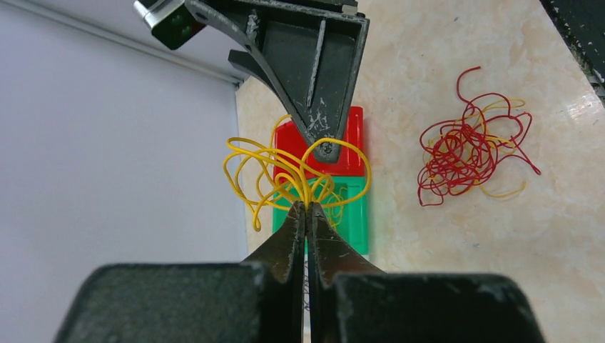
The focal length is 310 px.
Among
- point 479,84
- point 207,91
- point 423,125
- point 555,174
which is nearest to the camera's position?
point 555,174

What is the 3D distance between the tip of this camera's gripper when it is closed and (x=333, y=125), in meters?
0.057

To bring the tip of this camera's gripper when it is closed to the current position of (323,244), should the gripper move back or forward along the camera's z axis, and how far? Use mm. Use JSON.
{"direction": "back", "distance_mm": 55}

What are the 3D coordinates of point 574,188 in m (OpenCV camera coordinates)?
(0.280, 0.018, 0.319)

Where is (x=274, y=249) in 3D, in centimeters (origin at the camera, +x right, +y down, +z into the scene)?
(-1.0, 2.3, 9.1)

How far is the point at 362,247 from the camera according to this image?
0.469 meters

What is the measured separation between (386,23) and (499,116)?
27.1 centimetres

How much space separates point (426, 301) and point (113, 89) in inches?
34.90

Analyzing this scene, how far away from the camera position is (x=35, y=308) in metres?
0.516

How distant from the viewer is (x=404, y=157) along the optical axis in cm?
47.7

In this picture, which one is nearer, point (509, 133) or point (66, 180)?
point (509, 133)

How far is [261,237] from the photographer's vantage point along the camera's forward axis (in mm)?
744

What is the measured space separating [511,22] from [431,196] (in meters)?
0.244

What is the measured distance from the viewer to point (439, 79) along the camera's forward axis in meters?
0.450

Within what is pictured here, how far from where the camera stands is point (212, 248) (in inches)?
29.73

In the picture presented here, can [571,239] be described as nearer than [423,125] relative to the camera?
Yes

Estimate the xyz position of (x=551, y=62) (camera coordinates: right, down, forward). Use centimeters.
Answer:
(28.0, -12.5, 34.9)

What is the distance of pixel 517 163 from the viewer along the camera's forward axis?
14.18 inches

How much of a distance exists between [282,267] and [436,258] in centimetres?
39.6

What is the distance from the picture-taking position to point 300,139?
632mm

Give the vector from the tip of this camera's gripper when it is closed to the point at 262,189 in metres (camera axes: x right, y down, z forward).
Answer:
(-0.111, 0.026, 0.617)

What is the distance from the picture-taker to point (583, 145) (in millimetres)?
318

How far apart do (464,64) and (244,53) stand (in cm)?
32.5

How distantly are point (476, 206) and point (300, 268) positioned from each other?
1.242ft

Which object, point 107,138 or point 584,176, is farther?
point 107,138

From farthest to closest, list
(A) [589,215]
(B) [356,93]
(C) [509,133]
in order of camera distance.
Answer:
(B) [356,93]
(C) [509,133]
(A) [589,215]

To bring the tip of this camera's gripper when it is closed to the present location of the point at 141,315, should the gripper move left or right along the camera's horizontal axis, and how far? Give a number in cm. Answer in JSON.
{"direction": "left", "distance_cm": 1.7}
